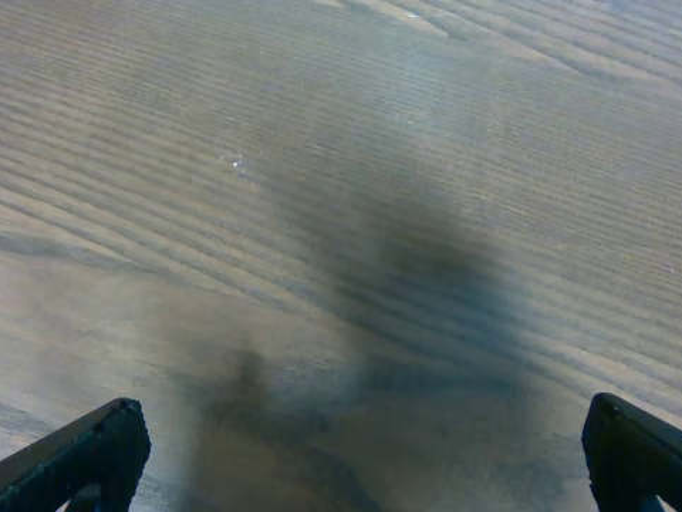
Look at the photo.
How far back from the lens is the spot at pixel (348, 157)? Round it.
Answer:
The camera is separated from the spot at pixel (348, 157) by 22 centimetres.
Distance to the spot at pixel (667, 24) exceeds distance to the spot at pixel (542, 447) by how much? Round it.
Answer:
The range offset of the spot at pixel (667, 24) beyond the spot at pixel (542, 447) is 11 centimetres.
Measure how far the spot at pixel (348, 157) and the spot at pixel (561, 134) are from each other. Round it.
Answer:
The segment joining the spot at pixel (348, 157) and the spot at pixel (561, 134) has a length of 11 centimetres.
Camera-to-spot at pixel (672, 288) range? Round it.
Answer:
The estimated depth of the spot at pixel (672, 288) from the camera is 20 centimetres.
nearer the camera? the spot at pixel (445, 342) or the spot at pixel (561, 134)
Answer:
In the comparison between the spot at pixel (445, 342) and the spot at pixel (561, 134), the closer to the camera is the spot at pixel (445, 342).
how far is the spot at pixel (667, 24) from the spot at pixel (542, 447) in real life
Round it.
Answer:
The segment joining the spot at pixel (542, 447) and the spot at pixel (667, 24) has a length of 27 centimetres.
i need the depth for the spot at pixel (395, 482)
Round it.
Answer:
The spot at pixel (395, 482) appears at a camera distance of 16 centimetres.
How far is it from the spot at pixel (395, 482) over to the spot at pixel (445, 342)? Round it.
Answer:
The spot at pixel (445, 342) lies at a distance from the spot at pixel (395, 482) of about 5 centimetres.
